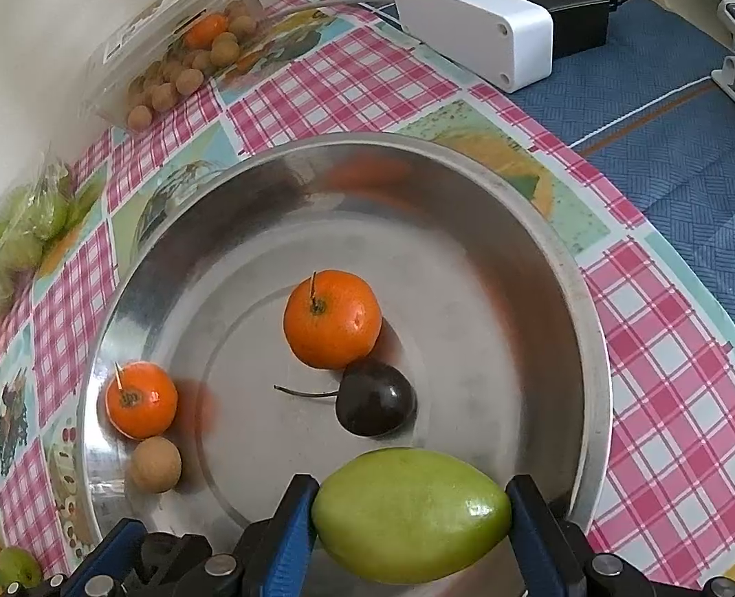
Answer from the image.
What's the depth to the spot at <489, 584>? 10.3 centimetres.
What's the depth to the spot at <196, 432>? 18.3 centimetres.
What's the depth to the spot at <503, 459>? 12.9 centimetres.
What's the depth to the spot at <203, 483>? 17.1 centimetres.
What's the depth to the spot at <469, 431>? 13.9 centimetres.
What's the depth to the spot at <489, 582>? 10.4 centimetres.
